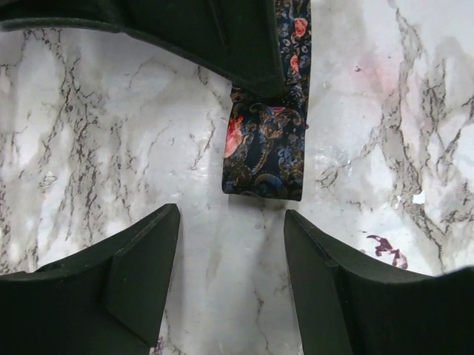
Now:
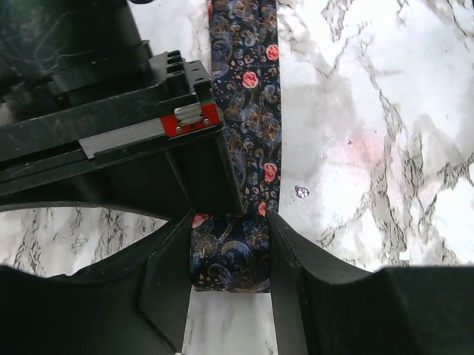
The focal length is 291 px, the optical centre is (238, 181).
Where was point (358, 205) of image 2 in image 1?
[366, 141]
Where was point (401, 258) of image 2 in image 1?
[414, 201]
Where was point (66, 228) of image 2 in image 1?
[33, 165]
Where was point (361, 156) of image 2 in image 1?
[372, 85]
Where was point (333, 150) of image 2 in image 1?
[338, 78]
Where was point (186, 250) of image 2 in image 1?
on the gripper
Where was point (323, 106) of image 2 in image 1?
[327, 27]
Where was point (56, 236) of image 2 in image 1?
[22, 173]
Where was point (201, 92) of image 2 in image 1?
moved
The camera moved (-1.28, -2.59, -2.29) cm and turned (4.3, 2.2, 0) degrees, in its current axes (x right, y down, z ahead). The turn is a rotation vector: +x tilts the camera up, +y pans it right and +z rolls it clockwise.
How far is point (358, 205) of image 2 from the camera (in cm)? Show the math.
Match in image 1: (366, 141)
Lens distortion: small
Corrected for the turn = (366, 141) rotated by (-4.3, -2.2, 0) degrees = (352, 164)
Parallax in y = 164 - 205 = -41 px
Pixels from centre = 164 - 181 = -17 px
Depth = (focal length * move down - pixels from centre * move ahead) / parallax = (291 * (-2.59) - (-17) * (-2.29)) / (-41) = (-753.69 - 38.93) / (-41) = -792.62 / (-41) = 19.3 cm
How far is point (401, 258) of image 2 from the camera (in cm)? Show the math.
Match in image 1: (414, 201)
Lens distortion: small
Corrected for the turn = (414, 201) rotated by (-4.3, -2.2, 0) degrees = (400, 222)
Parallax in y = 222 - 258 = -36 px
Pixels from centre = 222 - 181 = 41 px
Depth = (focal length * move down - pixels from centre * move ahead) / parallax = (291 * (-2.59) - 41 * (-2.29)) / (-36) = (-753.69 - (-93.89)) / (-36) = -659.8 / (-36) = 18.3 cm
